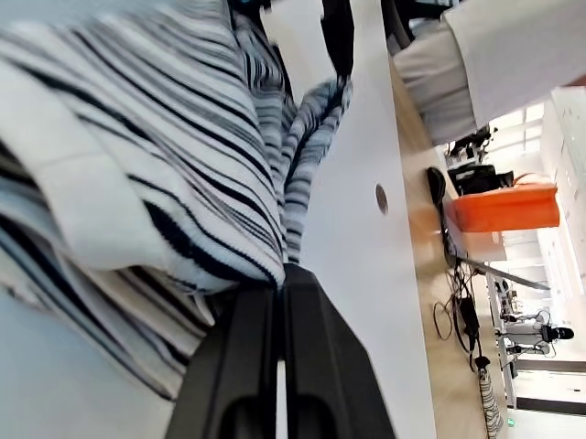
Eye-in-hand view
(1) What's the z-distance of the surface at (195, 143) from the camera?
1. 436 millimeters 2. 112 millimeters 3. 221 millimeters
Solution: 2. 112 millimeters
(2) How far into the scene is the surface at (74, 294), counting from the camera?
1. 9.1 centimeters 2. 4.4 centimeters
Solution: 1. 9.1 centimeters
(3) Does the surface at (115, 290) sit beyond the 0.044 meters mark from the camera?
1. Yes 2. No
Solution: 1. Yes
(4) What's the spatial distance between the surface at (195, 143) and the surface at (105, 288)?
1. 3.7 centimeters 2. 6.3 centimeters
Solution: 2. 6.3 centimeters
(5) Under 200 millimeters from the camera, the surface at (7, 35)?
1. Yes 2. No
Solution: 1. Yes
